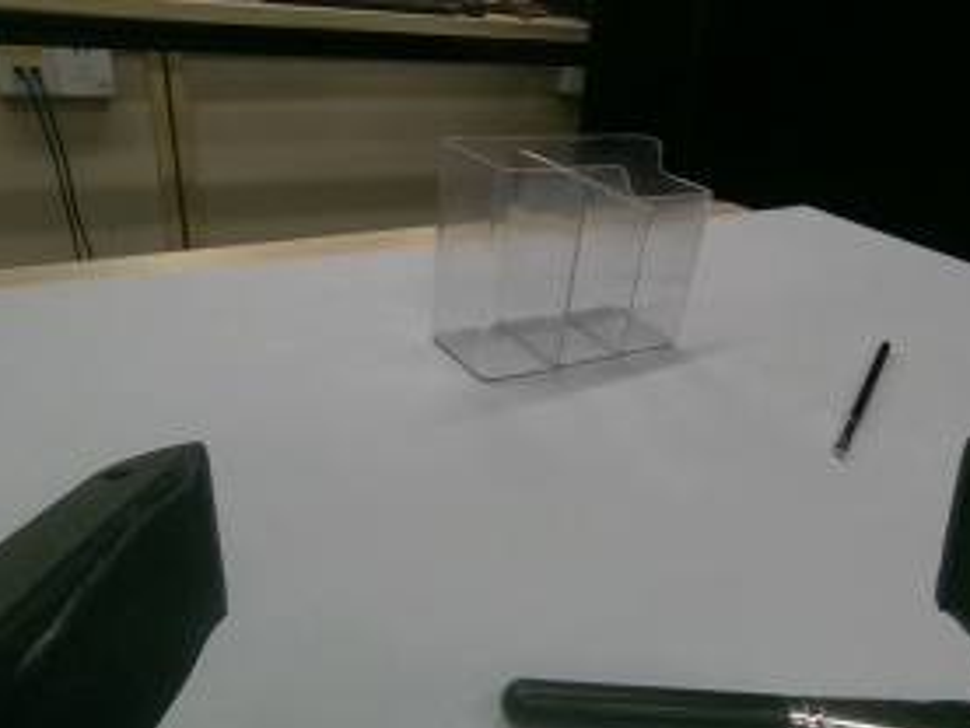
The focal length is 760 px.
the organizer span across	13.2 cm
front-most of the organizer, the handle	The handle
